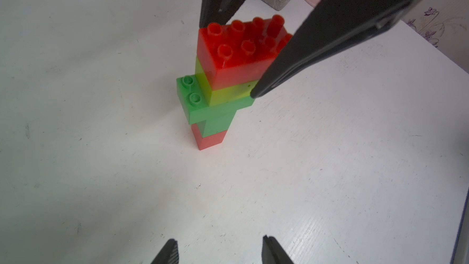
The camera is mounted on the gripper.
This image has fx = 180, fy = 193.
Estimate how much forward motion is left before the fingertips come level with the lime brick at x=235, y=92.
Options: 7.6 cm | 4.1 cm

7.6 cm

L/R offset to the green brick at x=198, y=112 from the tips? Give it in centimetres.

1.9 cm left

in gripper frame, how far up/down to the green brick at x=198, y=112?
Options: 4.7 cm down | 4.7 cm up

4.7 cm up

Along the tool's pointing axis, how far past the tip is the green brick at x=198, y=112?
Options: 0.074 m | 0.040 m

0.074 m

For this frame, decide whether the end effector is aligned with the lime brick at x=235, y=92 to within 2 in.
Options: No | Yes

No

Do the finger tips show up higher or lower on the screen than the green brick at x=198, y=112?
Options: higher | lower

lower

